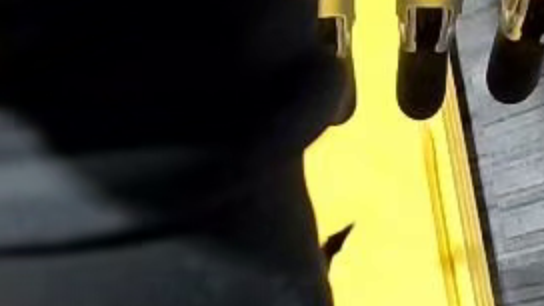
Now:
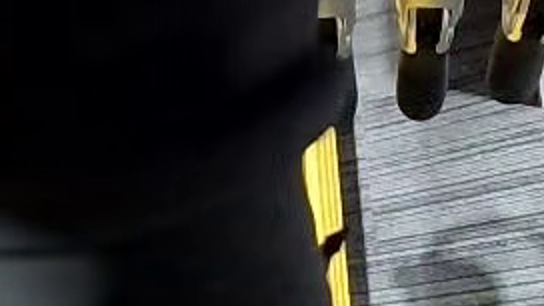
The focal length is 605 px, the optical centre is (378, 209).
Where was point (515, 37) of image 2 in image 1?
on the gripper
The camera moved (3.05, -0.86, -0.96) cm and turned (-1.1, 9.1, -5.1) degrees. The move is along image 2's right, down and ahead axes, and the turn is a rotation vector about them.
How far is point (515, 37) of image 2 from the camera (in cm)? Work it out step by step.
Match in image 1: it moves with the camera, so can't triangulate
Depth ≈ 15.6 cm
